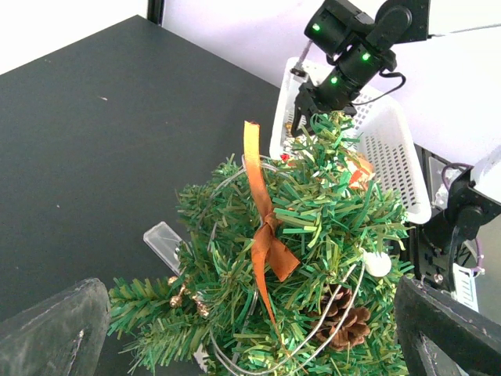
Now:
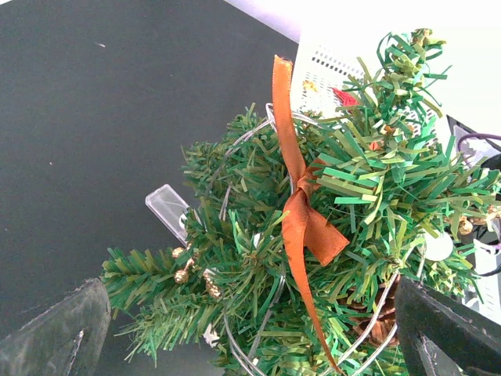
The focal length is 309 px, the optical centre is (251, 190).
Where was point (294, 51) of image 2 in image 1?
[276, 95]
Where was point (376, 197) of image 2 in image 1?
[316, 228]
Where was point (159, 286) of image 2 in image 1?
[156, 309]
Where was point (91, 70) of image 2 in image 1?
[94, 121]
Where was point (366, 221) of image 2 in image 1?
[309, 245]
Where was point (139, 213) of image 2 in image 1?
[138, 248]
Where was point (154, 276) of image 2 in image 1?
[153, 301]
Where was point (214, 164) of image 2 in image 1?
[203, 204]
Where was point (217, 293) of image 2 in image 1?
[205, 313]
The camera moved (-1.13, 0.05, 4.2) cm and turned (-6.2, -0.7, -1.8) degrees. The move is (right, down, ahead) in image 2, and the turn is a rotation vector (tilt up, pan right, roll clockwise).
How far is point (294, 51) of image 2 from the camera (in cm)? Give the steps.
Same point in image 1: (276, 95)
Lens distortion: small
With the camera's turn undone = (276, 95) rotated by (6.2, 0.7, 1.8) degrees = (285, 58)
Parallax in x = 285 − 294 = -9 px, too small to triangulate
Depth ≈ 64.5 cm
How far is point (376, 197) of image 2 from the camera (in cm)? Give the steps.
Same point in image 1: (316, 228)
Lens distortion: small
With the camera's turn undone = (316, 228) rotated by (6.2, 0.7, 1.8) degrees = (319, 196)
Parallax in x = 319 − 376 = -57 px
Pixels from centre = 319 − 251 = 68 px
Depth = (focal length × move right − pixels from centre × move ahead) / parallax = (309 × (-1.13) − 68 × 4.2) / (-57) = (-349.17 − 285.6) / (-57) = -634.77 / (-57) = 11.1 cm
